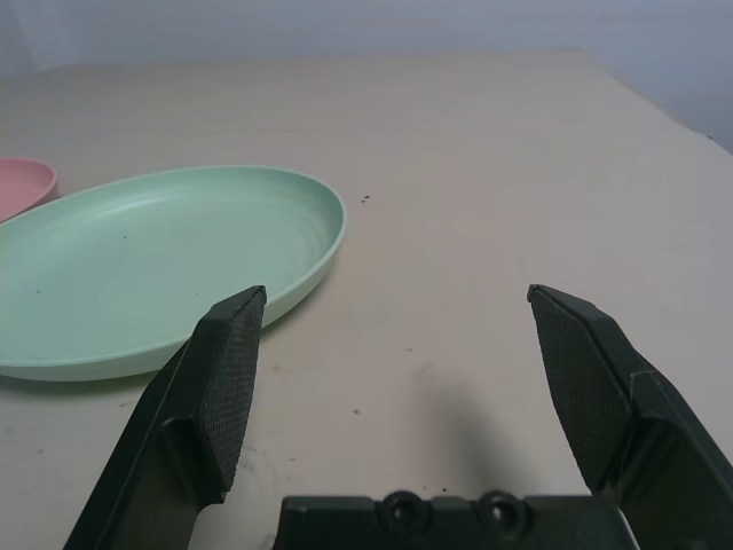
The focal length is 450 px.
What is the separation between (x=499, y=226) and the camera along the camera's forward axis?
0.255 meters

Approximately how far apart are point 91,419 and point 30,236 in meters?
0.135

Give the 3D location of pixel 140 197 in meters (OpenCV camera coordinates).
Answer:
(-0.140, -0.049, 0.285)

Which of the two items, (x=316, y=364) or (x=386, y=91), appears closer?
(x=316, y=364)

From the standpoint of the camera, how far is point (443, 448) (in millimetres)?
141

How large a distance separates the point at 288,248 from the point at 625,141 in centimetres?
29.2

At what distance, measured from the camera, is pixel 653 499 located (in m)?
0.077

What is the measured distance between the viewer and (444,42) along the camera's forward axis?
0.662 m

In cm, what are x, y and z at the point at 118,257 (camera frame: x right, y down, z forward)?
(-12.9, -0.9, 23.9)

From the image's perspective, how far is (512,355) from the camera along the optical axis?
0.172 meters

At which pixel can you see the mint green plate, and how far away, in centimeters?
(139, 275), 22.3 centimeters

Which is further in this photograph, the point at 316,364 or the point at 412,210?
the point at 412,210

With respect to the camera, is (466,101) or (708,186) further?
(466,101)

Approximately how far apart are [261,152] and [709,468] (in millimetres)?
358

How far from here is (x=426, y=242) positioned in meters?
0.244

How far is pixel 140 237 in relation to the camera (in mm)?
254

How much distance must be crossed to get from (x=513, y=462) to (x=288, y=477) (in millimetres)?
68

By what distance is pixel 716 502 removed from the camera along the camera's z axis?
0.065 m
